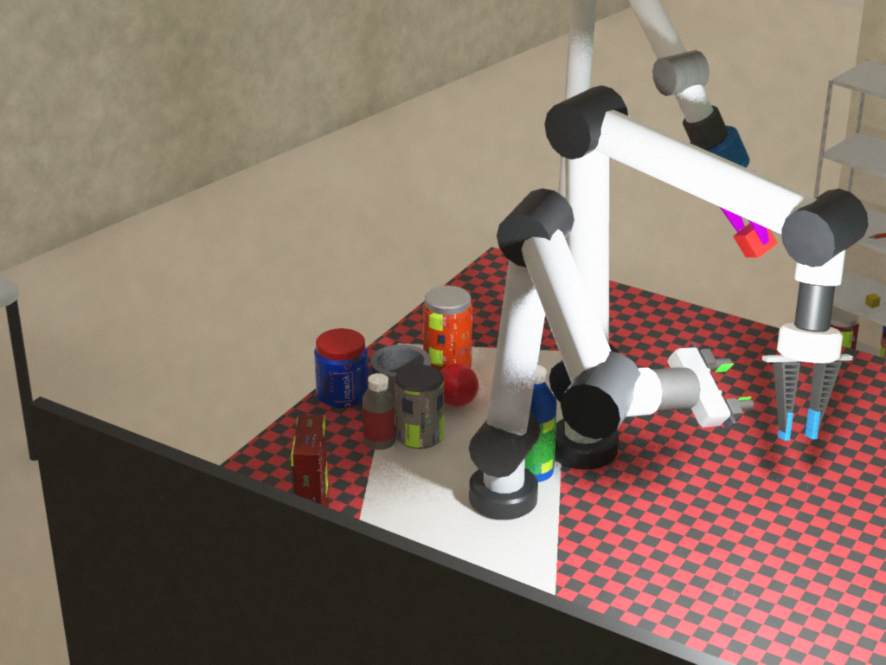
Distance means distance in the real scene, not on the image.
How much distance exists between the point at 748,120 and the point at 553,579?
363.1 cm

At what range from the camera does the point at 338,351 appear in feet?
8.24

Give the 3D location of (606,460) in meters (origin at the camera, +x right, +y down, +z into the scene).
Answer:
(0.245, 0.191, 2.417)

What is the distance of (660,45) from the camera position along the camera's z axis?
7.512 feet

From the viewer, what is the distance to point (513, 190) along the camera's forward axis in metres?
5.08

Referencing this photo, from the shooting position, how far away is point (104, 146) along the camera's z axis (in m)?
4.75

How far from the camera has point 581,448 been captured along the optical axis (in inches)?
94.70

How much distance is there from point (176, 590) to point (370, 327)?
7.708ft

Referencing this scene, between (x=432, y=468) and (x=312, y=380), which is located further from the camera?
(x=312, y=380)

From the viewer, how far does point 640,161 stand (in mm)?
2154

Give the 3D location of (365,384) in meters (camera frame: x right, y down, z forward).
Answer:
(-0.122, 0.083, 2.561)

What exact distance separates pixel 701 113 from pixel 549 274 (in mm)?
415

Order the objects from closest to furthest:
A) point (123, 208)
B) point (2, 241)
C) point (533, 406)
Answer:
point (533, 406), point (2, 241), point (123, 208)

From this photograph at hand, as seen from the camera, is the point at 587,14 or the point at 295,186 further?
the point at 295,186

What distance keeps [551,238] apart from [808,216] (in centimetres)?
32.9

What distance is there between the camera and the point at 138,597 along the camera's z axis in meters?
2.10

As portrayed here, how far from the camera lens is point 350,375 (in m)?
2.53
